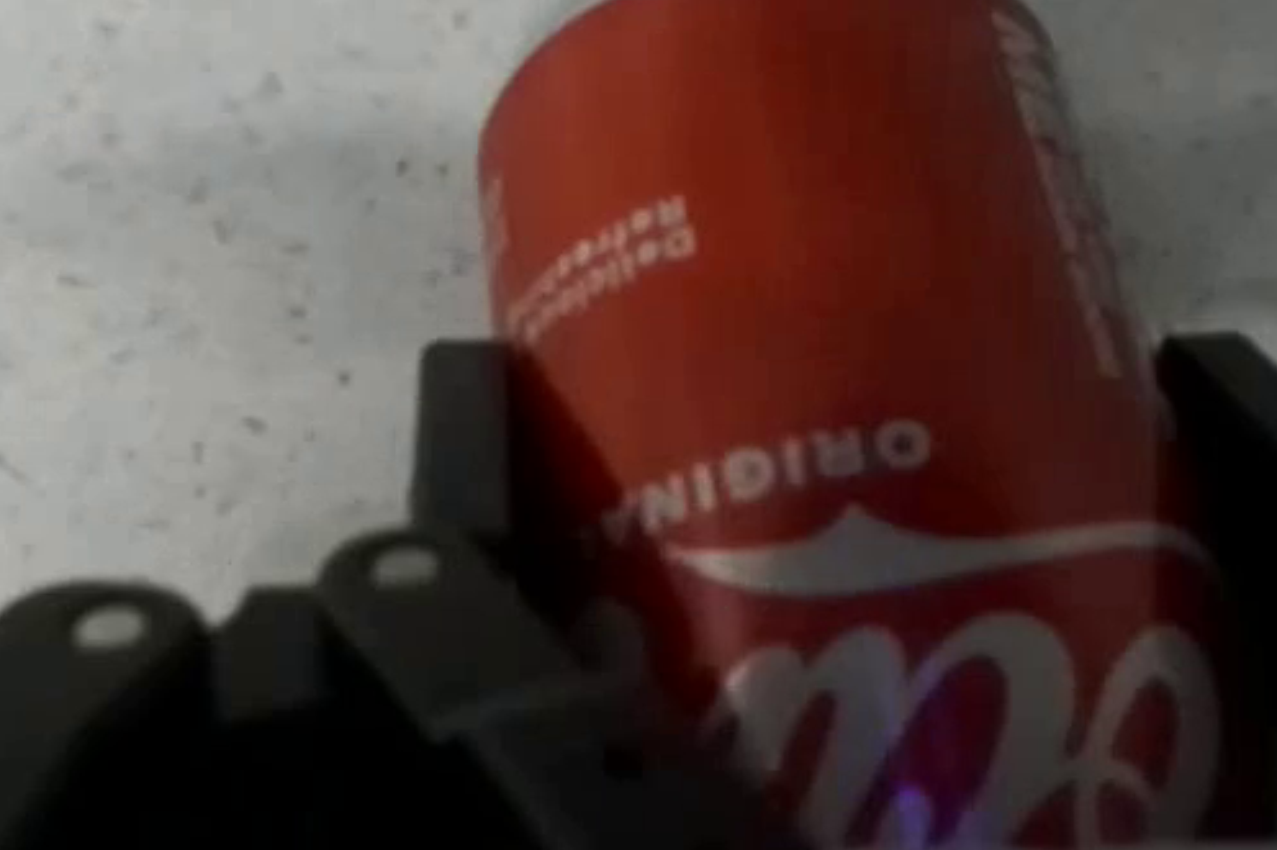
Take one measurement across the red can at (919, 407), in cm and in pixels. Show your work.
True size ~ 4.7 cm
Opposite edges: (576, 516), (1135, 340)
Size in the image = sqrt((1135 - 576)**2 + (516 - 340)**2) = 586 px
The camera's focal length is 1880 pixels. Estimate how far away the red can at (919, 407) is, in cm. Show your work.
Depth = focal length * true size / size in the image = 1880 * 4.7 / 586 = 15.1 cm
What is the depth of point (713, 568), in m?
0.138
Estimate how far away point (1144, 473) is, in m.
0.143
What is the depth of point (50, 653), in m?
0.115
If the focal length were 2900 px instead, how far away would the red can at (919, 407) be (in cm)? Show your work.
Depth = focal length * true size / size in the image = 2900 * 4.7 / 586 = 23.3 cm
